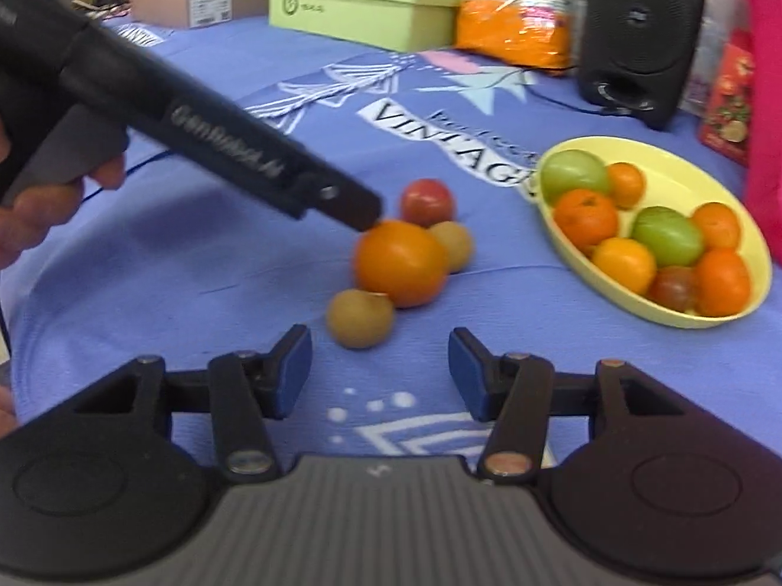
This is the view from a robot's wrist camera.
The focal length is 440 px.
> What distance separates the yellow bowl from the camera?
29.3cm or so.
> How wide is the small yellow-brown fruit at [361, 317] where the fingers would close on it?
Roughly 2.7cm.
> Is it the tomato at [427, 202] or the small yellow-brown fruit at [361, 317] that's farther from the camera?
Looks like the tomato.
